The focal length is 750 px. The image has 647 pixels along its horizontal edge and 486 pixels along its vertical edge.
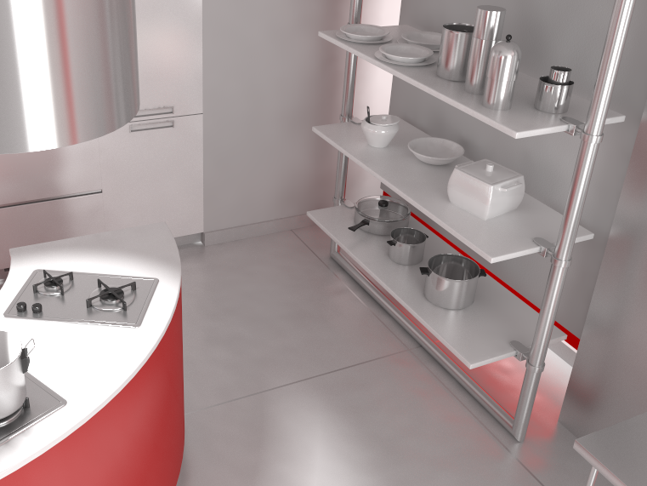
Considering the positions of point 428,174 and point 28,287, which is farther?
point 428,174

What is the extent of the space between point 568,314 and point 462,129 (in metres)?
1.05

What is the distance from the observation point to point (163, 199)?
4382 mm

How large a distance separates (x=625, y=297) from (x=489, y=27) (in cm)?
118

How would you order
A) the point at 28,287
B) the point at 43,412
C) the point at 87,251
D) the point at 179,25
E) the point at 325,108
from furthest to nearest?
the point at 325,108 > the point at 179,25 > the point at 87,251 > the point at 28,287 > the point at 43,412

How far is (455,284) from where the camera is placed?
3.43 meters

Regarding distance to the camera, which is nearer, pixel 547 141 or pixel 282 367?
pixel 547 141

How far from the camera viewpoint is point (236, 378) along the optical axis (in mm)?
3600

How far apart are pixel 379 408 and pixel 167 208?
178 centimetres

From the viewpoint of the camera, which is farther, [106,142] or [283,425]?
[106,142]

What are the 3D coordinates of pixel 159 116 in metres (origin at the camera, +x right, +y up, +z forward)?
(-0.91, 0.70, 4.12)

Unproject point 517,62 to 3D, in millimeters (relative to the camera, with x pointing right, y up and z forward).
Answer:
(707, 659, 2764)

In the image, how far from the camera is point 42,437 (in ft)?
6.51

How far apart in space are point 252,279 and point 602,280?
1.98 meters

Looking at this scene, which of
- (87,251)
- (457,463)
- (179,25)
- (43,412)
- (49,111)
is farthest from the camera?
(179,25)

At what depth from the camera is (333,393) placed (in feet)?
11.7

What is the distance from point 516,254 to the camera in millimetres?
2958

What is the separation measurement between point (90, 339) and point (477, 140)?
7.18 feet

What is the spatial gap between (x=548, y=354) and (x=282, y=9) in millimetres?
2345

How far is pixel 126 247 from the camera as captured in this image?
2.86 metres

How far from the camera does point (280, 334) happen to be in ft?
12.9

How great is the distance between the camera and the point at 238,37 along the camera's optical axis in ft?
13.6

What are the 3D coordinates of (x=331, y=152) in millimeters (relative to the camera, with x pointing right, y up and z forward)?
(48, 577, 4809)
